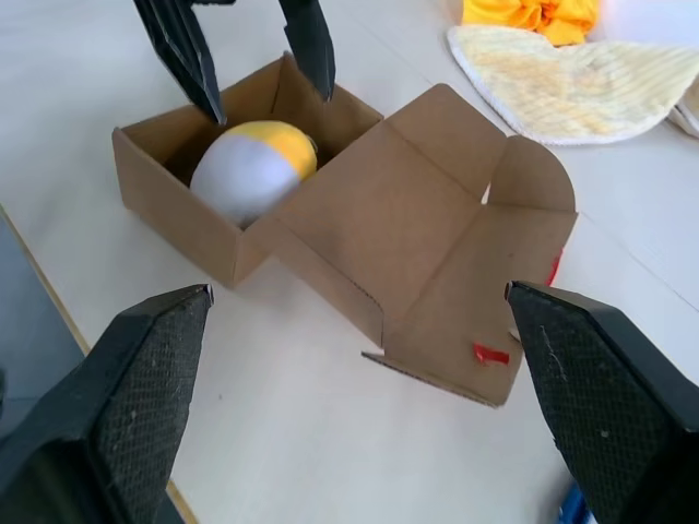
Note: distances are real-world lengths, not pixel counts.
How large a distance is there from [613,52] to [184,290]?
26.21 inches

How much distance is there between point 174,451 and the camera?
0.259 feet

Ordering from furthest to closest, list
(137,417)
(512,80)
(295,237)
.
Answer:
(512,80) → (295,237) → (137,417)

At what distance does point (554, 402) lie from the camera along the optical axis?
8.1 centimetres

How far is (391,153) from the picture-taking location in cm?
26.5

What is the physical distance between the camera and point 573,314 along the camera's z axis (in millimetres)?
75

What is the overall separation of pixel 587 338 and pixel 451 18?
2.045ft

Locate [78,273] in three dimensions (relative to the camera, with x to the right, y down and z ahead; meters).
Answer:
(-0.145, 0.006, 0.233)

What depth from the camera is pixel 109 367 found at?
62 mm

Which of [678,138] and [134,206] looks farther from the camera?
[678,138]

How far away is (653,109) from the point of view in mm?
517

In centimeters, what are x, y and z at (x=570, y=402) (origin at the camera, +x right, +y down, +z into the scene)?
(4.0, 2.5, 7.6)

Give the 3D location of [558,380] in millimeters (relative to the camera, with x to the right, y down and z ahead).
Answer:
(40, 22, 80)

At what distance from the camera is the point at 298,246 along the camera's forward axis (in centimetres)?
20.8

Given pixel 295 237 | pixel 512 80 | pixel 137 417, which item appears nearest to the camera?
pixel 137 417

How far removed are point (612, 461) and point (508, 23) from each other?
24.91 inches

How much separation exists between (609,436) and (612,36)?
77.0 cm

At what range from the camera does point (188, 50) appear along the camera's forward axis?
168 millimetres

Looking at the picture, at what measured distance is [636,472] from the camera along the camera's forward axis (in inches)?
2.39

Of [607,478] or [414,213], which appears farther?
[414,213]

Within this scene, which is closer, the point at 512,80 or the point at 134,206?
the point at 134,206

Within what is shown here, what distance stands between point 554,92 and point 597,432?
53.5 centimetres
